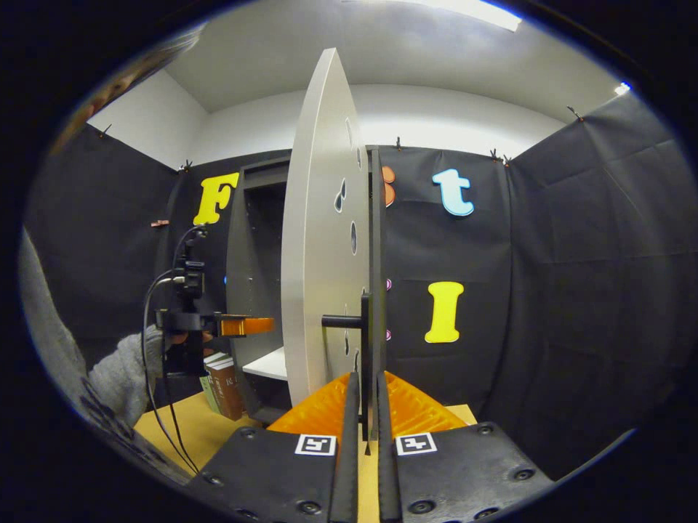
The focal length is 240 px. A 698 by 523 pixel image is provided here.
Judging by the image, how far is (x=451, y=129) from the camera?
0.991 metres

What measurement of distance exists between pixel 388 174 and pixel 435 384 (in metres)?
1.054

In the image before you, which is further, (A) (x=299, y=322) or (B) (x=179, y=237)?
(B) (x=179, y=237)

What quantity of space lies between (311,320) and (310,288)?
2.0 cm

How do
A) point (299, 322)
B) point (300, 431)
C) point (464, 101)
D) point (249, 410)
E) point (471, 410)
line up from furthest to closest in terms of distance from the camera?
1. point (464, 101)
2. point (471, 410)
3. point (249, 410)
4. point (299, 322)
5. point (300, 431)

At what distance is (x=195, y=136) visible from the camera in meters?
1.206

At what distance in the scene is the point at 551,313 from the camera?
1.901 ft

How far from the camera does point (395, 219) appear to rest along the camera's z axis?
895 millimetres

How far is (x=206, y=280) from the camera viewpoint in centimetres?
93.6

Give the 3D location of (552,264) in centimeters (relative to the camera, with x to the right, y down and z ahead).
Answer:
(72.5, 0.5, 60.4)

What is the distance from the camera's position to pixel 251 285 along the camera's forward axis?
59.1 centimetres

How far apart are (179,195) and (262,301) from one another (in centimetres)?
98.0

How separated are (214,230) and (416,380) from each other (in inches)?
46.65

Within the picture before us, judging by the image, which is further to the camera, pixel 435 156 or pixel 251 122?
pixel 251 122

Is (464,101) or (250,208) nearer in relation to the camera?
(250,208)

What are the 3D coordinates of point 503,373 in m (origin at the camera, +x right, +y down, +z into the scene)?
(0.676, 0.562, 0.755)

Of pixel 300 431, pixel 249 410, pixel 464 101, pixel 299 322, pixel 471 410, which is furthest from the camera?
pixel 464 101

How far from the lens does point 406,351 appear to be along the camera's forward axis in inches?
33.86

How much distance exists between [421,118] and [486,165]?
483 mm

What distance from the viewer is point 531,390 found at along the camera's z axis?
57.3 centimetres

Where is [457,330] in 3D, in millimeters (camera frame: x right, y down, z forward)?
(442, 319, 842)

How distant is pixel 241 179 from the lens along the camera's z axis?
0.550m

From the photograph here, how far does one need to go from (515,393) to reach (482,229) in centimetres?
83.4
